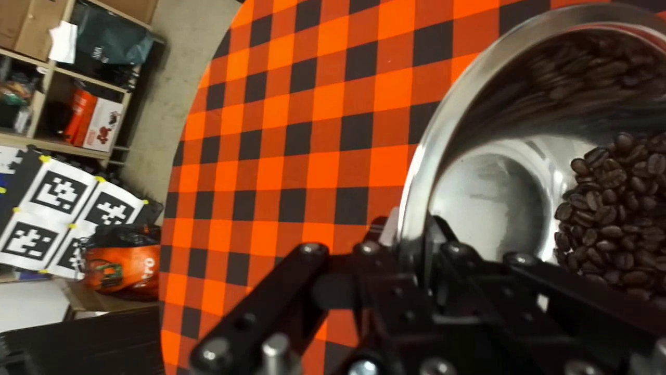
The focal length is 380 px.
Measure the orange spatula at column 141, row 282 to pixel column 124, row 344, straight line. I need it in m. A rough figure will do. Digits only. not in view
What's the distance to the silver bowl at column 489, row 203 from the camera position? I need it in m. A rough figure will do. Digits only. 0.2
